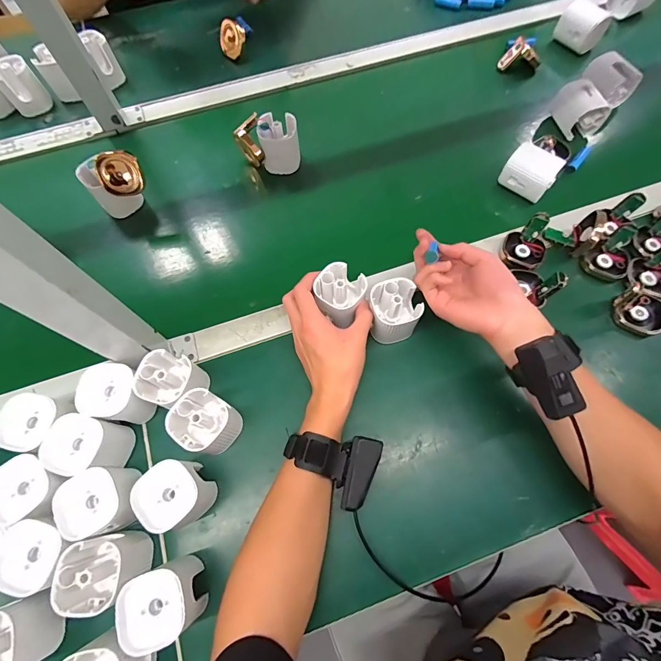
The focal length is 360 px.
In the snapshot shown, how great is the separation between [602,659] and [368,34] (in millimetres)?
939

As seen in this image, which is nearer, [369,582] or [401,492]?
[369,582]

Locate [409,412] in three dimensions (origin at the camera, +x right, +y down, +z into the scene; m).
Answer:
(0.091, 0.095, 0.416)

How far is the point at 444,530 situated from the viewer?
0.37 m

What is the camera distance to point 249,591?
295mm

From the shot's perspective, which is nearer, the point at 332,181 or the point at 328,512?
the point at 328,512

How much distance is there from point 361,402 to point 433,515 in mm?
136

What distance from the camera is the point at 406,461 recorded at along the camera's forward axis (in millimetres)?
394

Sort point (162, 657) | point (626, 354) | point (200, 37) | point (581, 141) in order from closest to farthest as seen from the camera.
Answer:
point (162, 657) → point (626, 354) → point (581, 141) → point (200, 37)

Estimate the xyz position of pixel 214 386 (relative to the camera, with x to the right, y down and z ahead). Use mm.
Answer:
(-136, 66, 425)

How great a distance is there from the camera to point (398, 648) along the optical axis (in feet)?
1.49

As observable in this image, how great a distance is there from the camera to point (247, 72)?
2.195ft

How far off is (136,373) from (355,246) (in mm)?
442

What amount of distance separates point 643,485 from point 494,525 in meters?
0.14

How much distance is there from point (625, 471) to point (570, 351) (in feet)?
0.37

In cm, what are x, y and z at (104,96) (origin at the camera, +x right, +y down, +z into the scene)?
(-34.4, -35.5, 54.8)

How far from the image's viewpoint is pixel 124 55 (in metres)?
0.67

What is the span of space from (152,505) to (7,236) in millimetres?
248

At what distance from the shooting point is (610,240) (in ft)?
1.58

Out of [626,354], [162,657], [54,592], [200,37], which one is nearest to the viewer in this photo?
[54,592]

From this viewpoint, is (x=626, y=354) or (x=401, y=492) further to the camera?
(x=626, y=354)

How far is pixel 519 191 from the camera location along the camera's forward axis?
52.2cm

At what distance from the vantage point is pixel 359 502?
13.78 inches
